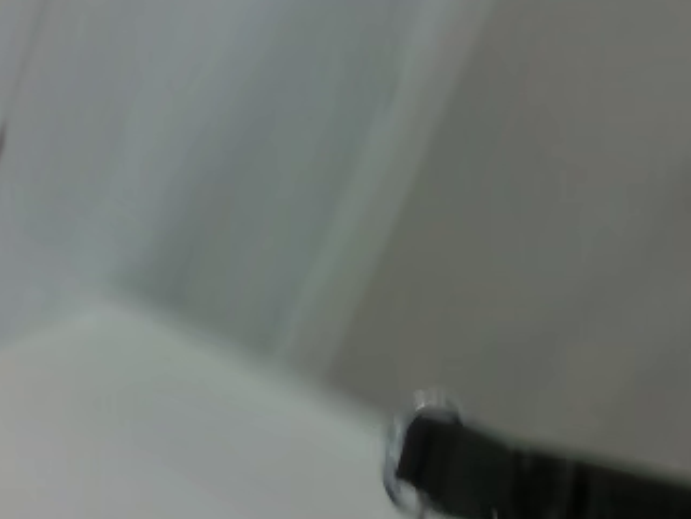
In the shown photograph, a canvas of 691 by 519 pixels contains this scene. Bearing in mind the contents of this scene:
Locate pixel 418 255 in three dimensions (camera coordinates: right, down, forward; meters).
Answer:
(0.091, -0.005, 1.633)

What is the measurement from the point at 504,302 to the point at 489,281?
3.4 centimetres

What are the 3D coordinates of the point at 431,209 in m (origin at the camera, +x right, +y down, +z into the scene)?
(0.105, -0.061, 1.615)

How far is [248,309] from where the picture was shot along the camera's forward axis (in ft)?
3.99

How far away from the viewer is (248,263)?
3.769 feet

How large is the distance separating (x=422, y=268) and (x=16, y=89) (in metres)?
1.04

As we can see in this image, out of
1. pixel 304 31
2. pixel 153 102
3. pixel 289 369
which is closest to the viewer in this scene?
pixel 153 102

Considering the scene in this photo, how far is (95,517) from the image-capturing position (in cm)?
64.9

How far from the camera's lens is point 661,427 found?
167.2 cm

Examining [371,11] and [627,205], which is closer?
[371,11]

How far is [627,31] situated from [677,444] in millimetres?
523

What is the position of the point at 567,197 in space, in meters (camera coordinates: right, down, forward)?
(0.265, -0.075, 1.595)

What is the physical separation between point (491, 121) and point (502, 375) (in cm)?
32.6

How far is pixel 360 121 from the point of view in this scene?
48.99 inches

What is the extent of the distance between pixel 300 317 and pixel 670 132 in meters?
0.50

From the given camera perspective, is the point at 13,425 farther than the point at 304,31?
No

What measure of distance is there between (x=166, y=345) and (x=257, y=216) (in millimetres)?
252

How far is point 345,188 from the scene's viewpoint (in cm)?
131.8

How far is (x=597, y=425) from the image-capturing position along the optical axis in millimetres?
1679

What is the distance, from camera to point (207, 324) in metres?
1.12

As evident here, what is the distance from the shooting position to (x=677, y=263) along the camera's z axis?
1609 millimetres

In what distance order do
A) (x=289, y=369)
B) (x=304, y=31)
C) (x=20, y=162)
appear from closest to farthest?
(x=20, y=162) < (x=304, y=31) < (x=289, y=369)

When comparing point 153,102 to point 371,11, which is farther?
point 371,11
